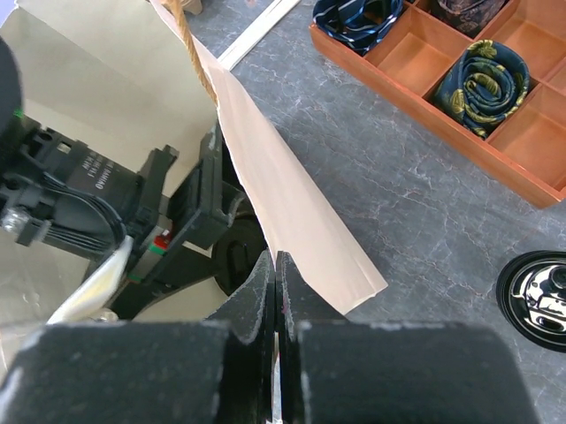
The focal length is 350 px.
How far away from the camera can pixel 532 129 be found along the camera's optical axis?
15.17 inches

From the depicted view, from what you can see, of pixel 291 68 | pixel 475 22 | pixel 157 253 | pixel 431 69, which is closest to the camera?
pixel 157 253

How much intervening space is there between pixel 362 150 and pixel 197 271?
267mm

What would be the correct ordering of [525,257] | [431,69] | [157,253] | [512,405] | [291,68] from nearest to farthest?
[512,405] < [157,253] < [525,257] < [431,69] < [291,68]

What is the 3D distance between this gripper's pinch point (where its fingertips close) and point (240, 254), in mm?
191

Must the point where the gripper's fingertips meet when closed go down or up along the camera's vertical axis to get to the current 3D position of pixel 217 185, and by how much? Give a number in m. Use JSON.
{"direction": "up", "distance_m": 0.034}

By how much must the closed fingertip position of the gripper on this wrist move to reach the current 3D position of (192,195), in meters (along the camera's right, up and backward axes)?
(-0.042, 0.029, -0.021)

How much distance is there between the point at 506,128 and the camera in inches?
15.29

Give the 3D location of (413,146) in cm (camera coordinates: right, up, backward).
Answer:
(16.3, 8.2, -42.4)

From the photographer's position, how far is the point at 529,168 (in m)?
0.38

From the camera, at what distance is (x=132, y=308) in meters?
0.23

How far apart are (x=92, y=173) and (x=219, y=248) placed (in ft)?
0.57

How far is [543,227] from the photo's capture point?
37.0cm

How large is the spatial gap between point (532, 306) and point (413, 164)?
0.633 feet

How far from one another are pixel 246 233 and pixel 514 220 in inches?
11.63

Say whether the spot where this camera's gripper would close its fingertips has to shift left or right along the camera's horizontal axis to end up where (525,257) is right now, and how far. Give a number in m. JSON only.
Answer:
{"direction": "right", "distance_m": 0.240}

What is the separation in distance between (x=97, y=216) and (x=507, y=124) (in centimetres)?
42.2

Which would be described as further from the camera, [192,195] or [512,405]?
[192,195]

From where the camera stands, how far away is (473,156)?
38.9cm

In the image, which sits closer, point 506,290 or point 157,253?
point 157,253

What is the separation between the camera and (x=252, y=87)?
1.655ft

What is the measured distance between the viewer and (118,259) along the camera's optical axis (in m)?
0.16

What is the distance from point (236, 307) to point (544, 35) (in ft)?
1.64

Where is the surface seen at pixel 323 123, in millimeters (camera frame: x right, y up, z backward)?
(56, 120, -464)

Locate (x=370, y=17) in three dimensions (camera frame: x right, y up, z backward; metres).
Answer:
(0.107, 0.233, -0.408)

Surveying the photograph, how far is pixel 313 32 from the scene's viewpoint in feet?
1.45

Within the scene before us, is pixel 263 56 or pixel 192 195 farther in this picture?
pixel 263 56
